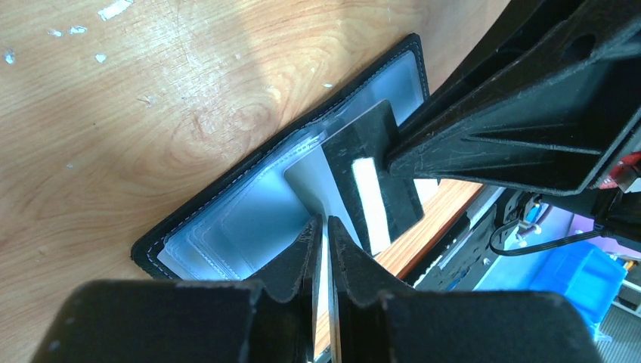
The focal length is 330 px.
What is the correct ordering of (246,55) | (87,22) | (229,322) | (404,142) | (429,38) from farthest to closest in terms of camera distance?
(429,38) > (404,142) > (246,55) > (87,22) > (229,322)

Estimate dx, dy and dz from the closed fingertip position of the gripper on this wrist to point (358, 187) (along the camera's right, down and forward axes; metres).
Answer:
(0.016, -0.016, 0.003)

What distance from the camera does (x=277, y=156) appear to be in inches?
5.06

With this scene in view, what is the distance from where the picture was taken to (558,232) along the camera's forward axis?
60.4 centimetres

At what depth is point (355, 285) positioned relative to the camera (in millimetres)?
75

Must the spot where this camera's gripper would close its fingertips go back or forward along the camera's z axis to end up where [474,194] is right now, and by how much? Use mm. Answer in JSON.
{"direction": "forward", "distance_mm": 145}

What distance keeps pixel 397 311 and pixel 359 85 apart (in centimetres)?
12.4

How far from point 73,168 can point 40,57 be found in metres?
0.03

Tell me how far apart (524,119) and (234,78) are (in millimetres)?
106

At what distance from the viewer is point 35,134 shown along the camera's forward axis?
8.4 centimetres

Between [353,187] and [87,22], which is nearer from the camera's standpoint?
[87,22]

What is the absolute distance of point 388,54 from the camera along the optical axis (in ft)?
0.50

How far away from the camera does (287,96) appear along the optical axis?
0.13 metres

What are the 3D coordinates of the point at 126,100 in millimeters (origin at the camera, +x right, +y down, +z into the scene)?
(-58, -25, 94)

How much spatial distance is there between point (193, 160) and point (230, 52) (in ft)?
0.13

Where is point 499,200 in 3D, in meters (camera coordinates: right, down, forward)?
(0.179, 0.016, 0.338)

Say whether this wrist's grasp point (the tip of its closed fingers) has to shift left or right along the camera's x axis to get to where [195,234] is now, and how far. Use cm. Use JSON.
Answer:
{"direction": "left", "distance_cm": 4.6}

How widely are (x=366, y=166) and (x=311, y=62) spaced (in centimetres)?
5.1

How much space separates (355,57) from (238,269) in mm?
103

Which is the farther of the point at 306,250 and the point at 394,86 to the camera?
the point at 394,86

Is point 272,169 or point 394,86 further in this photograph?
point 394,86

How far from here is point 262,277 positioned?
0.266ft

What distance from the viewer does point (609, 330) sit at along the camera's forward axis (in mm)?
3647

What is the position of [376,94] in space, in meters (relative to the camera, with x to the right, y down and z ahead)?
(0.023, -0.042, 0.151)

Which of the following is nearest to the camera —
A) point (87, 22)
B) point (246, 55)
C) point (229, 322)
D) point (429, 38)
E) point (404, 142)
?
point (229, 322)

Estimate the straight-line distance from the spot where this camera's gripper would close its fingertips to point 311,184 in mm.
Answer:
21

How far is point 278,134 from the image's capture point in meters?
0.13
